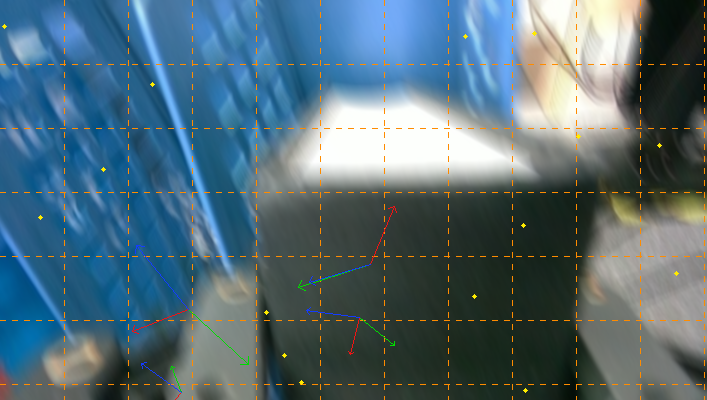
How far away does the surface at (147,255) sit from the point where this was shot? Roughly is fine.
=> Approximately 19 cm.
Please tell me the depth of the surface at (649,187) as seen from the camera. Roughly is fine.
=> Approximately 106 cm.
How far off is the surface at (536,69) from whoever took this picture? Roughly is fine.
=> Approximately 143 cm.
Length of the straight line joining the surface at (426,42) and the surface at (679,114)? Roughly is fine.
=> Approximately 116 cm.
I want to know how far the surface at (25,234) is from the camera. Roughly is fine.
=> Approximately 13 cm.
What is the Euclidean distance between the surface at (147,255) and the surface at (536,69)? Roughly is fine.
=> Approximately 160 cm.
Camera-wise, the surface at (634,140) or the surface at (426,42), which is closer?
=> The surface at (426,42).
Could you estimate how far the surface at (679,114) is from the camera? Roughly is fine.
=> Approximately 96 cm.
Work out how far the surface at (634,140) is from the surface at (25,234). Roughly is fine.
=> Approximately 141 cm.
